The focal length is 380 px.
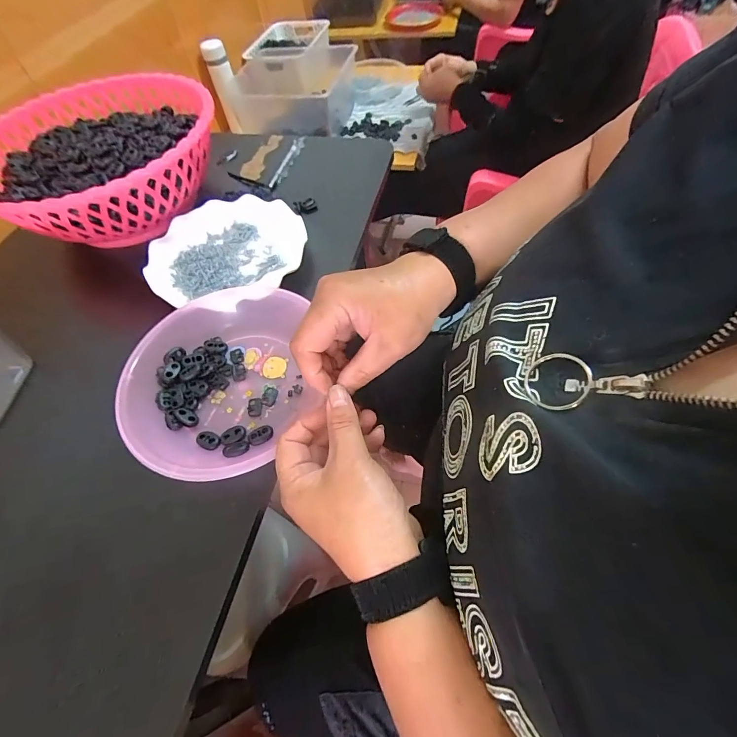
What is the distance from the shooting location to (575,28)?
2.372ft

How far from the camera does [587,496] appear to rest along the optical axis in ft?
0.476

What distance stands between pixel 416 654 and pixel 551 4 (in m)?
1.070

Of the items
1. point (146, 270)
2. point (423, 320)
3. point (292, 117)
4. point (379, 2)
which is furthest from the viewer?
point (379, 2)

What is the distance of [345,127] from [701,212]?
3.499ft

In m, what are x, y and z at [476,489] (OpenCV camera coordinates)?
(0.055, 0.061, 0.191)

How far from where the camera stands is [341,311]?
0.791ft

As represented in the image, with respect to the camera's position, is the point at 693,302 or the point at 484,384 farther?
the point at 484,384

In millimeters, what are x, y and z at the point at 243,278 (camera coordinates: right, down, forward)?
(-145, -104, 437)

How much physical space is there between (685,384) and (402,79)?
142.9 cm

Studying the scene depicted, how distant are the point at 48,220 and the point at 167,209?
0.118m

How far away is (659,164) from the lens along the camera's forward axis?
188 millimetres

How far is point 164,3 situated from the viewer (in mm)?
859

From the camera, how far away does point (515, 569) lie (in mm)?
152

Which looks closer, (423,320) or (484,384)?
(484,384)

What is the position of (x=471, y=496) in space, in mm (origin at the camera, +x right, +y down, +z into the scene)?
(53, 66, 195)

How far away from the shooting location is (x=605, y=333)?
0.174 meters

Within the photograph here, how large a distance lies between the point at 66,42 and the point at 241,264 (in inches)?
26.76

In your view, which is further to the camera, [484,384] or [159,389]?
[159,389]

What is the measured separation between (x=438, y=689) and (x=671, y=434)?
0.519ft

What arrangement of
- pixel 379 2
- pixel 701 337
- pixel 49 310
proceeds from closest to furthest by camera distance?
1. pixel 701 337
2. pixel 49 310
3. pixel 379 2

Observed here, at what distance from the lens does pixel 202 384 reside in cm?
35.7

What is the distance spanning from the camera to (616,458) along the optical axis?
0.148m
